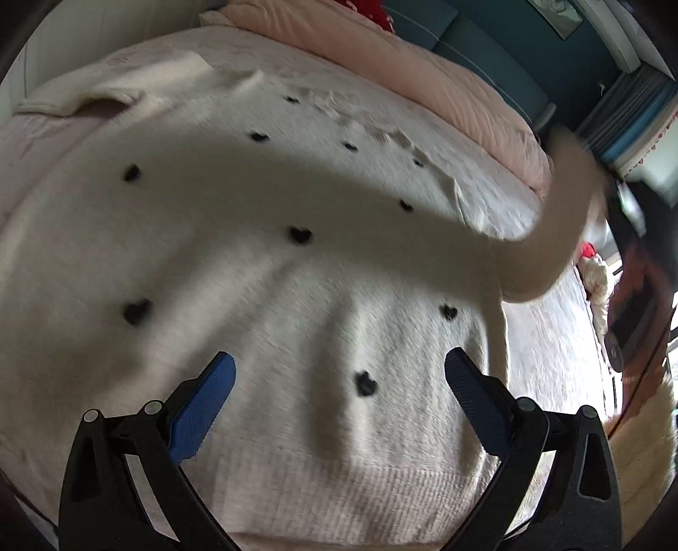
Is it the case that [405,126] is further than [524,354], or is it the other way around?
[405,126]

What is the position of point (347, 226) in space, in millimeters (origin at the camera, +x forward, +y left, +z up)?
(218, -8, 43)

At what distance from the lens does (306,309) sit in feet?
0.525

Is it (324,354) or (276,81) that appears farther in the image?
(276,81)

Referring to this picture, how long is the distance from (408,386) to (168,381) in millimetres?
150

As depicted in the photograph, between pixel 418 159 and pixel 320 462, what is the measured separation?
1.324ft

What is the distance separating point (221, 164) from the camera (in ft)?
0.618

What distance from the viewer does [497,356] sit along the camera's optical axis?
217 mm

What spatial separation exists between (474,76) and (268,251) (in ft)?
4.508

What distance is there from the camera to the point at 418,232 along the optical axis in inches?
10.27

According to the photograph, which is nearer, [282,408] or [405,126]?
[282,408]

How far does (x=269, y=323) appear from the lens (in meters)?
0.144

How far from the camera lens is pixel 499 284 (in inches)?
11.15

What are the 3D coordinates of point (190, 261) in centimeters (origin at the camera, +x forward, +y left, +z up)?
(13.8, 8.8, 0.9)

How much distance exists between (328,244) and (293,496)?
6.71 inches

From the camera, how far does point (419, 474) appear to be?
131mm

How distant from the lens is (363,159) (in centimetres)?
28.9

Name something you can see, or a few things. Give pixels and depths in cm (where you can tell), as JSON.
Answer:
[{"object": "pink duvet", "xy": [424, 85], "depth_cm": 63.9}, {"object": "cream sweater", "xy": [254, 276], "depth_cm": 15.5}, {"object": "patterned bed cover", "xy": [551, 348], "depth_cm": 33.8}, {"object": "teal headboard", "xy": [487, 47]}]
